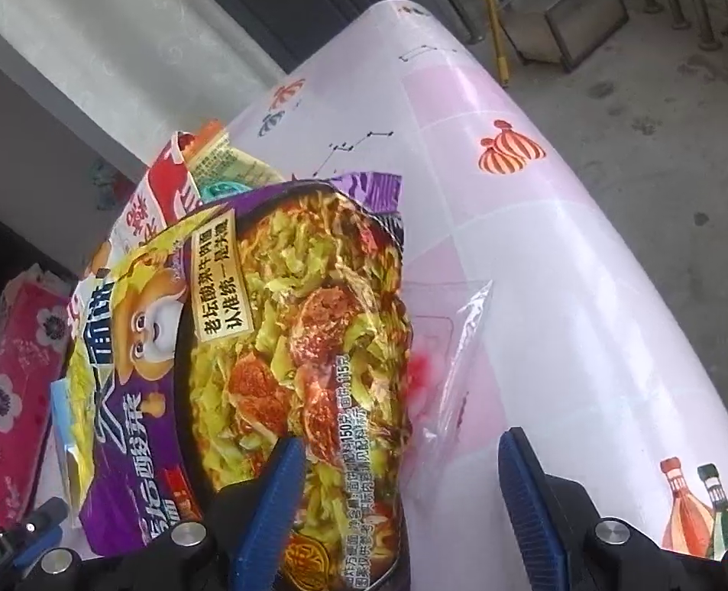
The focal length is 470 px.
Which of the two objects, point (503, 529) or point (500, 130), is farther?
point (500, 130)

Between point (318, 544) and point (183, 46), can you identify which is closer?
point (318, 544)

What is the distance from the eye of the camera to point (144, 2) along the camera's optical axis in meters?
0.712

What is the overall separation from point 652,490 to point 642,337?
0.045 meters

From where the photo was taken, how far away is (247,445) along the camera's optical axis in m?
0.135

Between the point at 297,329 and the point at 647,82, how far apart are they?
1.007 m

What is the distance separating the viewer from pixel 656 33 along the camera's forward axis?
856mm

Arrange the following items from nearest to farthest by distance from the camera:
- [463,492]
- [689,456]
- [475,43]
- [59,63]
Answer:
1. [689,456]
2. [463,492]
3. [59,63]
4. [475,43]

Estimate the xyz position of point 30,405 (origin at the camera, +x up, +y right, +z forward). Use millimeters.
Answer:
(-453, -1508, 1665)

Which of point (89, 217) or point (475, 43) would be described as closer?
point (475, 43)

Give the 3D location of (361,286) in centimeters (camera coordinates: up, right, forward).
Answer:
(0.3, -0.1, 13.8)

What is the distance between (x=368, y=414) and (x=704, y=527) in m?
0.093

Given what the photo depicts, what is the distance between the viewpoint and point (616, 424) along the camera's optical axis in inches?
3.87

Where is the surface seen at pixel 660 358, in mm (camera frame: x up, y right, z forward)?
(-16, 79, 106)

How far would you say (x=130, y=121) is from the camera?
803 millimetres

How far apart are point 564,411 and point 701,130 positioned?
831 millimetres

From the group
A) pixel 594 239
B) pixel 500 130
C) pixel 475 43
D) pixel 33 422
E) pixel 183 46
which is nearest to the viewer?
pixel 594 239

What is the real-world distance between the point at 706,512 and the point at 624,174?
0.777 metres

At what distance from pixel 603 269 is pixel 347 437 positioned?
3.64 inches

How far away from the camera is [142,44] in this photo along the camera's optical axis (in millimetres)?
761

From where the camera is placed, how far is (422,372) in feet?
0.463

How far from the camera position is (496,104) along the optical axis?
0.224 meters

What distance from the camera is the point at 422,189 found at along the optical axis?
0.659 ft
